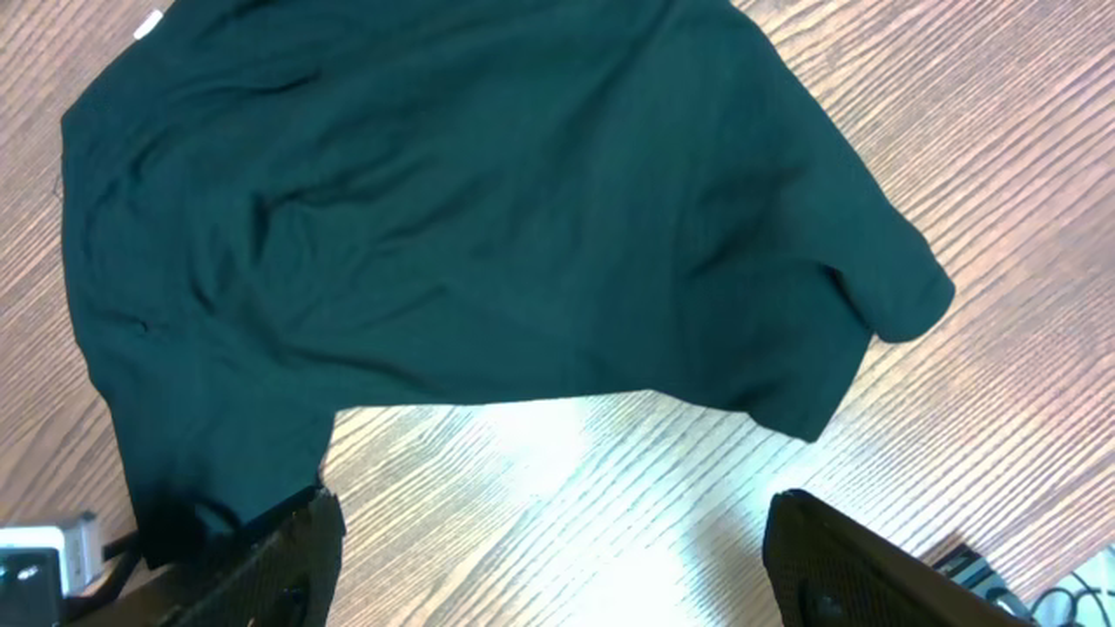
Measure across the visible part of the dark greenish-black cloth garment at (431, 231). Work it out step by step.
Actual size ≈ 56.8 cm
Edges: (70, 300), (853, 152)
Apparent size = √((853 - 70)² + (300 - 152)²) = 797 px
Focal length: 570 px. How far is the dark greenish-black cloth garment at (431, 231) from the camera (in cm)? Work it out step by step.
Depth = focal length × actual size / apparent size = 570 × 56.8 / 797 = 40.6 cm
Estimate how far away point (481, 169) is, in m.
0.397
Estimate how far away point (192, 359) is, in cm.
41.7
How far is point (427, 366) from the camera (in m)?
0.406
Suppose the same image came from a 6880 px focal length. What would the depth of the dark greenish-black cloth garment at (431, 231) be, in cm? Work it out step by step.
Depth = focal length × actual size / apparent size = 6880 × 56.8 / 797 = 490.3 cm
